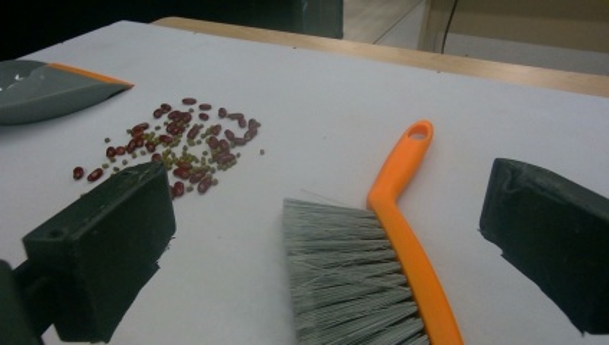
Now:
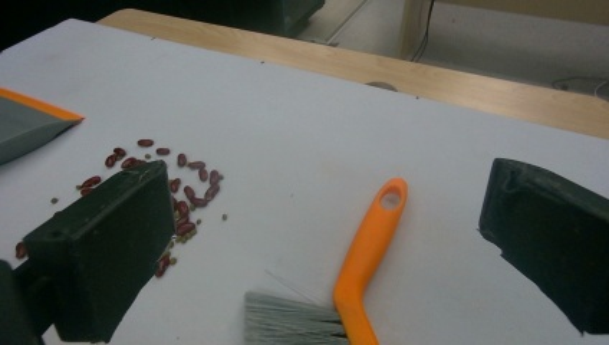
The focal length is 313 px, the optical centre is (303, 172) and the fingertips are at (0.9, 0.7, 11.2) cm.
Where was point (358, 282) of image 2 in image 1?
[391, 190]
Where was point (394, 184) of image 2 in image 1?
[421, 124]
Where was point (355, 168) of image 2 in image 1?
[382, 119]
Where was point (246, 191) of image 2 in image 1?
[281, 135]
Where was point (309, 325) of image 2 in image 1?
[345, 223]
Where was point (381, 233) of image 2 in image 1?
[411, 156]
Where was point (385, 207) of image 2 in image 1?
[414, 139]
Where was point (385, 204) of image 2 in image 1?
[413, 138]
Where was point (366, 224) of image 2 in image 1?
[397, 150]
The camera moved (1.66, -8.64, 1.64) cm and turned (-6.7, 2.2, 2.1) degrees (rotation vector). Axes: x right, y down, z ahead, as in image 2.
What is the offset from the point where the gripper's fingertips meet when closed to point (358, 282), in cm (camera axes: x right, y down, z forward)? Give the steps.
Match in image 1: (391, 190)
Lens distortion: small
Corrected for the turn = (391, 190) rotated by (6.7, -2.2, -2.1) degrees = (378, 150)
Disparity in y = 150 − 282 = -132 px
Pixels from centre = 150 − 172 = -22 px
Depth = (focal length × move down − pixels from centre × move ahead) / disparity = (313 × (-8.64) − (-22) × 1.64) / (-132) = (-2704.32 − (-36.08)) / (-132) = -2668.24 / (-132) = 20.2 cm
Right of the camera = (x − centre x) × depth / focal length = (358 − 303) × 20.2 / 313 = 3.5 cm
Down from the camera = (y − centre y) × depth / focal length = (282 − 172) × 20.2 / 313 = 7.1 cm
Offset = (right, down, depth) − fingertips = (3.5, 7.1, 20.2) − (0.9, 0.7, 11.2) = (2.6, 6.4, 9.0) cm
Would the fingertips close on that exact spot? no
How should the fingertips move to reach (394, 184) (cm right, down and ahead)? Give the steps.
Match in image 1: (421, 124)
Lens distortion: small
Corrected for the turn = (421, 124) rotated by (6.7, -2.2, -2.1) degrees = (408, 82)
Disparity in y = 82 − 184 = -102 px
Pixels from centre = 82 − 172 = -90 px
Depth = (focal length × move down − pixels from centre × move ahead) / disparity = (313 × (-8.64) − (-90) × 1.64) / (-102) = (-2704.32 − (-147.6)) / (-102) = -2556.72 / (-102) = 25.1 cm
Right of the camera = (x − centre x) × depth / focal length = (394 − 303) × 25.1 / 313 = 7.3 cm
Down from the camera = (y − centre y) × depth / focal length = (184 − 172) × 25.1 / 313 = 1.0 cm
Offset = (right, down, depth) − fingertips = (7.3, 1.0, 25.1) − (0.9, 0.7, 11.2) = (6.4, 0.3, 13.9) cm
Would the fingertips close on that exact spot? no
